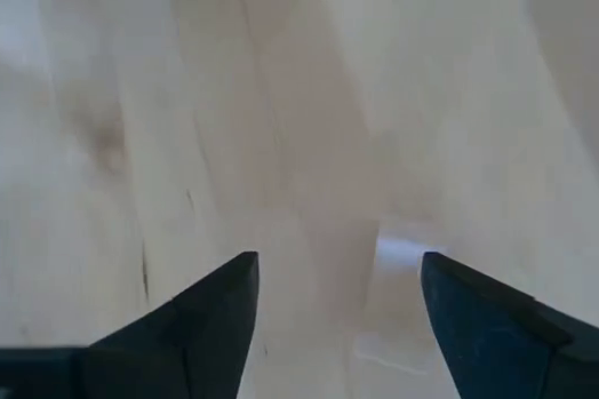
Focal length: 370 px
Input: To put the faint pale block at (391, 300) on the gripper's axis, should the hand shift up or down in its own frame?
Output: Down
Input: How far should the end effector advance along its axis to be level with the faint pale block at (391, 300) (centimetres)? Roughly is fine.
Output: 6 centimetres
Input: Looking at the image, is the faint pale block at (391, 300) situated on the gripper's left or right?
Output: Right
